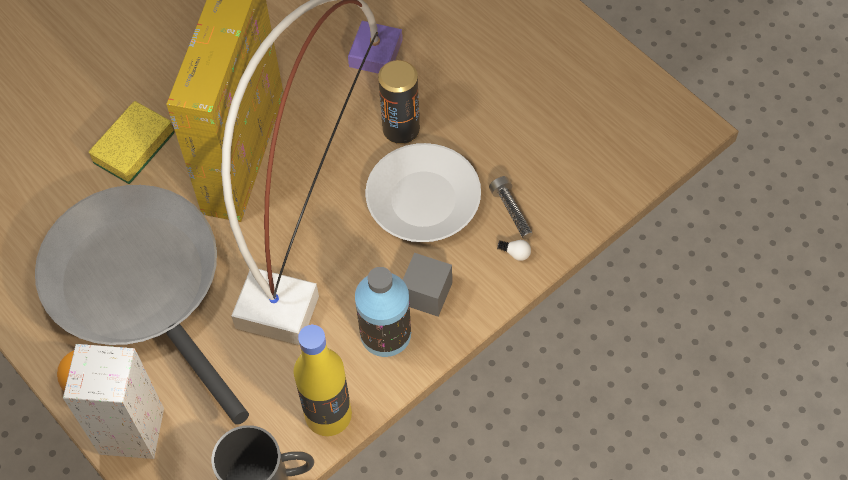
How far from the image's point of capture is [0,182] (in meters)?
1.919

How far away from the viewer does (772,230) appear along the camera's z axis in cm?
277.0

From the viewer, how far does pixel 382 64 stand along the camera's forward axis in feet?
6.471

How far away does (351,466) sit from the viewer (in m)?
2.542

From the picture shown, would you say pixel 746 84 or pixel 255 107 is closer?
pixel 255 107

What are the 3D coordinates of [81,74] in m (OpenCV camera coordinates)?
(-0.504, -0.243, 2.008)

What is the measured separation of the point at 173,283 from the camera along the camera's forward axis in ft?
6.005

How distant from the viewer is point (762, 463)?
252.9 centimetres

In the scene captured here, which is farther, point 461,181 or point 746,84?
point 746,84

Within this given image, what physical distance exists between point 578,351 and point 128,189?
1093mm

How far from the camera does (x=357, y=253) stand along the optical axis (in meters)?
1.852

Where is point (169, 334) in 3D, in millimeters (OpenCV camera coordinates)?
(-327, 121, 1753)

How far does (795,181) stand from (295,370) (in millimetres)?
1549

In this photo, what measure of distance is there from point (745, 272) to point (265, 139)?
3.923 feet

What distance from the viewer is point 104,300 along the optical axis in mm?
1820

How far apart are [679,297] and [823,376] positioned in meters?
0.311

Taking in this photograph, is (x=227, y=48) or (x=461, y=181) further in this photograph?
(x=461, y=181)
